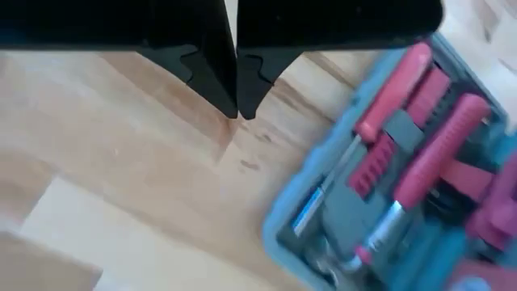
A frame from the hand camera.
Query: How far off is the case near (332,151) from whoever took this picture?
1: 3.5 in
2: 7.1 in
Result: 2
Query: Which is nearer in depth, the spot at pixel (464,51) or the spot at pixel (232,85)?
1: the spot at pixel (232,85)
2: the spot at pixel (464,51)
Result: 1
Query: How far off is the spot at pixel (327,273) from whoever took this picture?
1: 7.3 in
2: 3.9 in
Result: 1
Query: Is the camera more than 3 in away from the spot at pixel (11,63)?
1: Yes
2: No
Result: 1
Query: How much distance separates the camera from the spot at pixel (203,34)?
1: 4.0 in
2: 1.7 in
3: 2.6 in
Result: 3
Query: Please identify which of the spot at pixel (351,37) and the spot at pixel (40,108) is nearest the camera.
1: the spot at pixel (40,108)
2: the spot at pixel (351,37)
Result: 2
